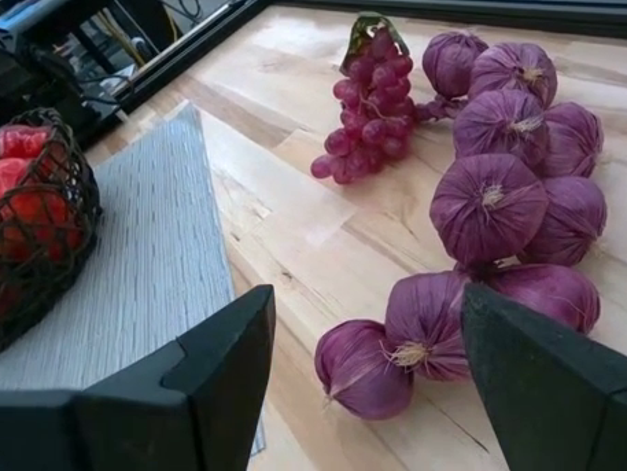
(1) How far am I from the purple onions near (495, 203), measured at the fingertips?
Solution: 10.8 centimetres
